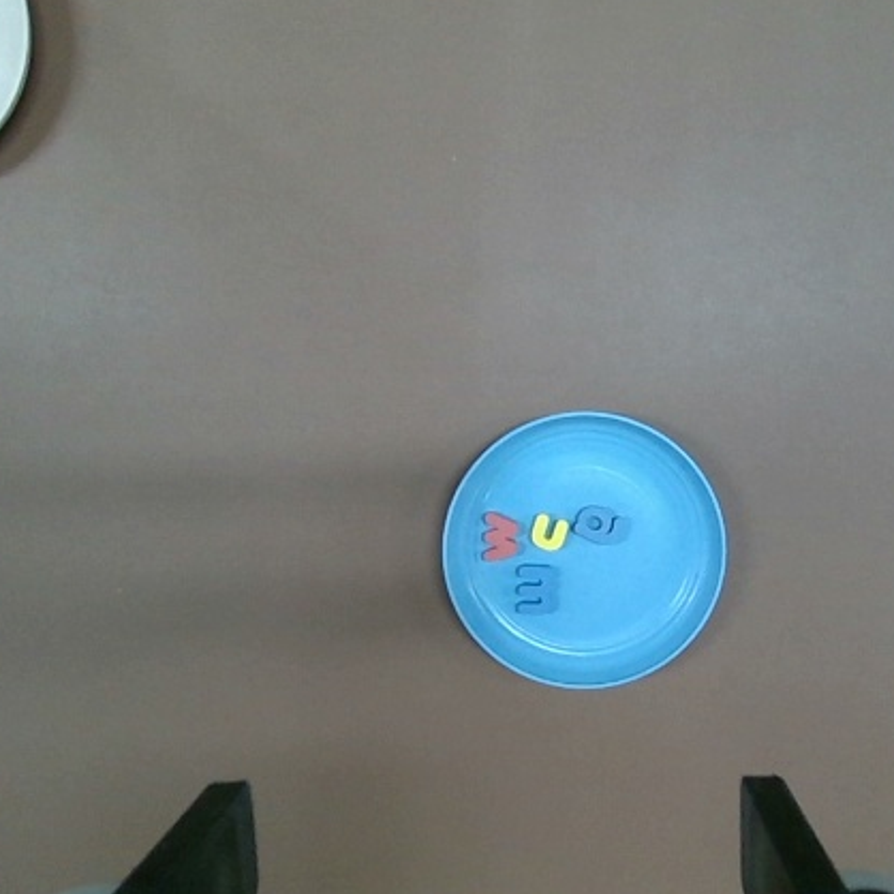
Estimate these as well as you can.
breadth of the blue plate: 7.8 in
